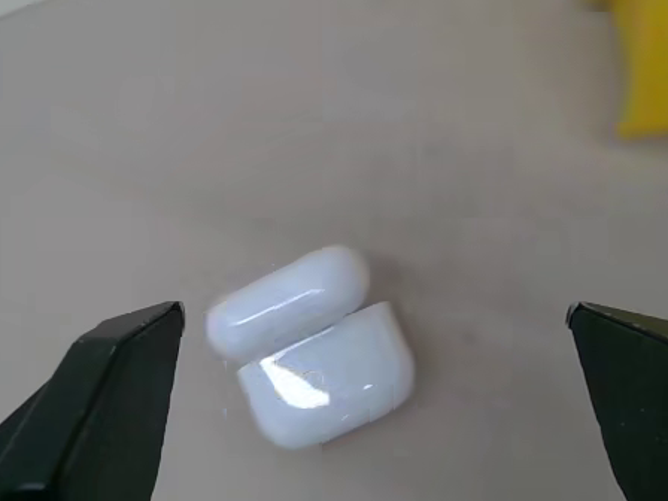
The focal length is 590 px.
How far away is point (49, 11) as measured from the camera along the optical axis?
0.262m

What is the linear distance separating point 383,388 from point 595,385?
77 millimetres

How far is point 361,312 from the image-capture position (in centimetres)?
17.2

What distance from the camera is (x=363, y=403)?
0.537ft

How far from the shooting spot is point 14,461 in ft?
0.192

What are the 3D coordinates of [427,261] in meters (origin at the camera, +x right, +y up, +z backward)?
(0.028, -0.004, -0.178)

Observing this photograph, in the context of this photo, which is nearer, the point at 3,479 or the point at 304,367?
the point at 3,479

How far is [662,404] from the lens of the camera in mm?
77

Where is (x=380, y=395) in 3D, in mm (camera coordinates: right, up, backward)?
(13, -41, -165)

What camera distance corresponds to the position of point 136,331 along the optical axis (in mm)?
80

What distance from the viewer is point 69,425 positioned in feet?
0.202

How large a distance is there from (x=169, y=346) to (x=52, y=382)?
0.085 ft

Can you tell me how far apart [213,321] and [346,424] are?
0.048 m

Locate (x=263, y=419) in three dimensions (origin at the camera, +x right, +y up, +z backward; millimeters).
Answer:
(-20, -49, -165)

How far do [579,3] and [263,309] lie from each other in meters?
0.134

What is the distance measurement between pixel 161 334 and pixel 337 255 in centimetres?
8.6

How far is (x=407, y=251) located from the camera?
180 millimetres

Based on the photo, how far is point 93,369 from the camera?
7.0cm

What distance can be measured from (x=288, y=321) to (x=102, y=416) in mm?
101
